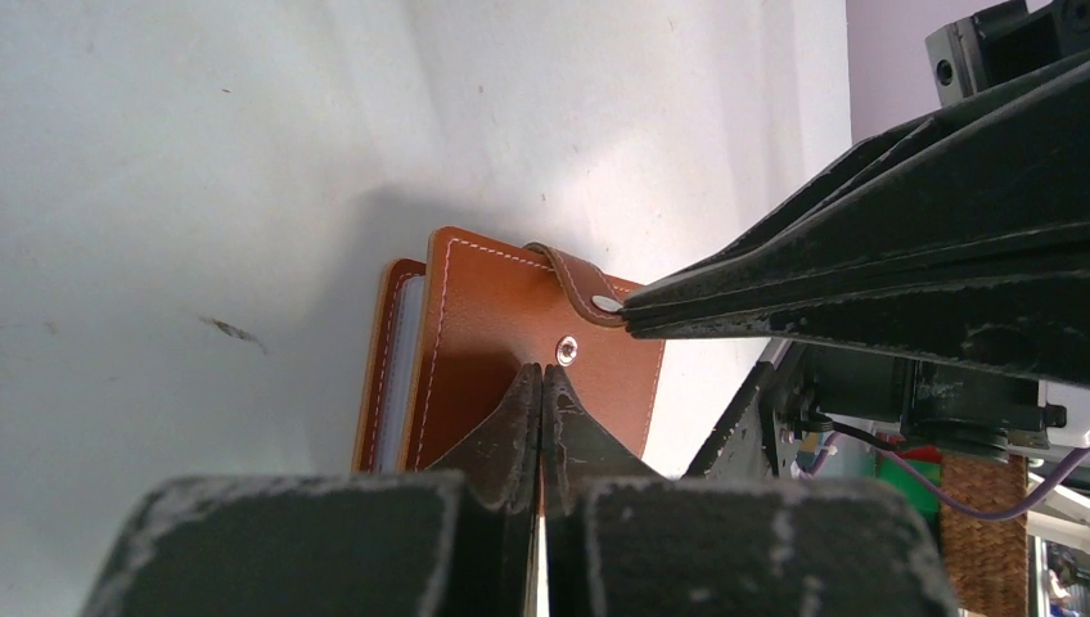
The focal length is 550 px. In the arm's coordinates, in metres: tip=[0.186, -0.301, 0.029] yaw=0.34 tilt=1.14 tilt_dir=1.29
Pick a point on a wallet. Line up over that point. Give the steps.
Wallet: at (505, 307)
Spot straight below the gripper: (474, 367)
Gap right in the picture ≈ -0.011 m (measured in the arm's xy plane; from this camera angle, the point appears right of the landing spot)
Gap up in the picture ≈ 0.019 m
Picture right, in the arm's axes = (cos(yaw), sin(yaw)) = (cos(0.34), sin(0.34)) = (0.943, 0.333)
Picture up, in the arm's axes = (-sin(yaw), cos(yaw)) = (-0.333, 0.943)
Move = gap right × picture right + gap up × picture up = -0.011 × (0.943, 0.333) + 0.019 × (-0.333, 0.943) = (-0.017, 0.014) m
Goal = tip + move = (0.186, -0.301) + (-0.017, 0.014) = (0.169, -0.287) m
Distance to move = √((-0.017)² + 0.014²) = 0.022 m
Lined up before the move (within 0.02 m)? 0.022 ≥ 0.02, so no
